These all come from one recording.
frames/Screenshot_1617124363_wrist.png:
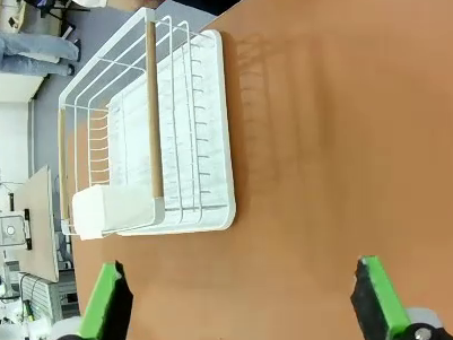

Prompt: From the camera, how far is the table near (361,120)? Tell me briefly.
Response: 43.3 cm or so.

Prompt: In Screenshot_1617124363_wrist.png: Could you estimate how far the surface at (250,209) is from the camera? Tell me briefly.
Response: About 57.2 cm.

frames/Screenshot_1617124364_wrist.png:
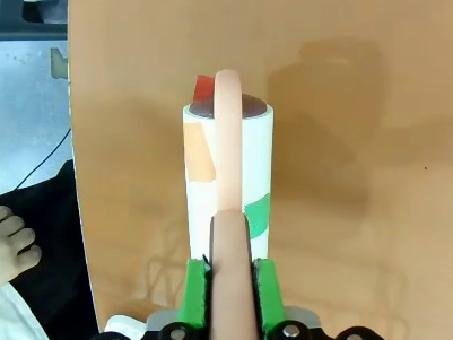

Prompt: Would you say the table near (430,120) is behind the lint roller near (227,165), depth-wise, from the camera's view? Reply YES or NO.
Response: YES

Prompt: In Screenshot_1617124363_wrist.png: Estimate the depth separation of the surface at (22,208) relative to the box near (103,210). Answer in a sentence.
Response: I'd say 180.4 cm.

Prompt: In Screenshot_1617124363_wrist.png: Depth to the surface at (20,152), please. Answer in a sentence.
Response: That's 461.0 cm.

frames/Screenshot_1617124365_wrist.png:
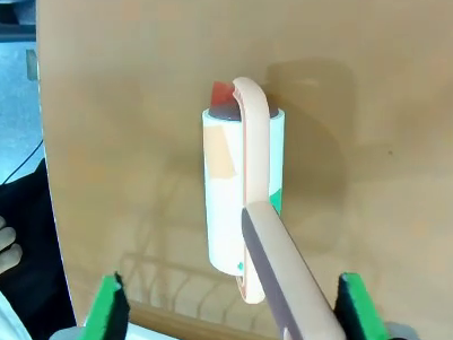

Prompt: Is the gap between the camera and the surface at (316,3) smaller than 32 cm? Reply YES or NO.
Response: YES

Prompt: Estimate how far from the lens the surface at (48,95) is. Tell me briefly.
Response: 30.7 cm from the camera.

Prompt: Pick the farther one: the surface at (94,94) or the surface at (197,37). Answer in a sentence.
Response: My answer is the surface at (94,94).

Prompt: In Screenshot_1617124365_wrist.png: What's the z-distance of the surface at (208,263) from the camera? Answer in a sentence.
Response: The camera is 31.5 cm from the surface at (208,263).

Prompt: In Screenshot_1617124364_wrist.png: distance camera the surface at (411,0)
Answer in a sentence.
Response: I'd estimate 19.5 cm.

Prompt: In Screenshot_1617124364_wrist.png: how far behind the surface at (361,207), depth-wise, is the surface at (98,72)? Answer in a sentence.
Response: It's 4.4 cm farther away.

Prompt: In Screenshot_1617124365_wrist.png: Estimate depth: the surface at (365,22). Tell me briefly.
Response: Estimated at 20.9 cm.

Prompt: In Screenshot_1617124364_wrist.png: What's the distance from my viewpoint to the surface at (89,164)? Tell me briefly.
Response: Around 33.2 cm.

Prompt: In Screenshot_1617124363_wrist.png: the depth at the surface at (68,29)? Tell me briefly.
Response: 384.6 cm, roughly.

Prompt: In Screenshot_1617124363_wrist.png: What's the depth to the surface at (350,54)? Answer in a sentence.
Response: The surface at (350,54) sits about 44.4 cm away.

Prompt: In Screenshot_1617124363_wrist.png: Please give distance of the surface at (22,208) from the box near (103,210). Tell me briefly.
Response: 213.7 cm or so.

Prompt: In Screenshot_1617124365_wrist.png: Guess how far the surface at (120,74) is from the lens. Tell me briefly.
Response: About 27.7 cm.

